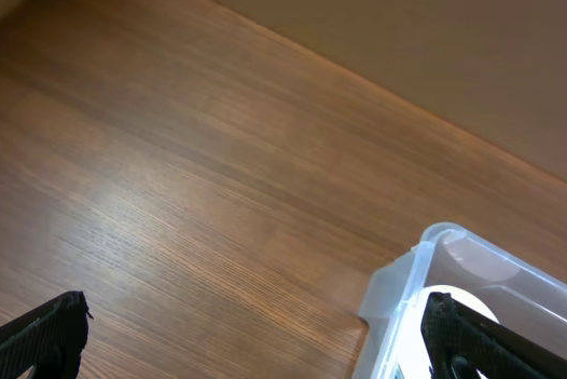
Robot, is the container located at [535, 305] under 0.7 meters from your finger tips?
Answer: yes
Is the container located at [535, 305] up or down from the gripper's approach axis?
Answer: down
